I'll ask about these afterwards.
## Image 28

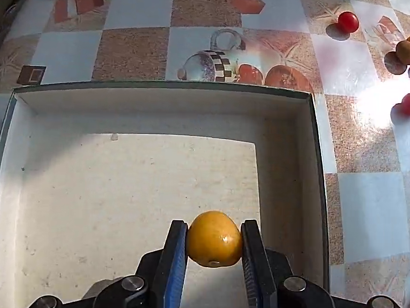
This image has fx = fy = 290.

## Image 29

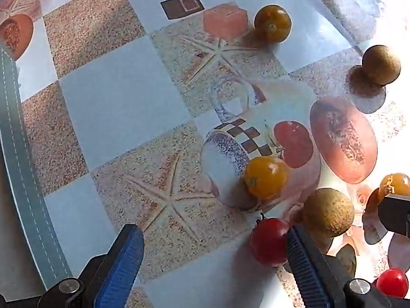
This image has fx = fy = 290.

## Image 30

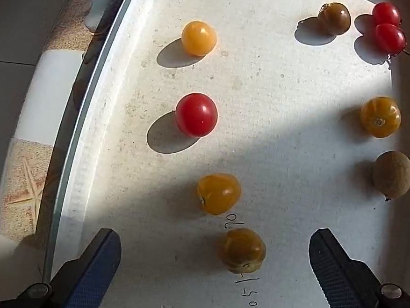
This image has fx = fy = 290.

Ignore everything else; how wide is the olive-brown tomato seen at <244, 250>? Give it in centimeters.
Roughly 2.3 centimetres

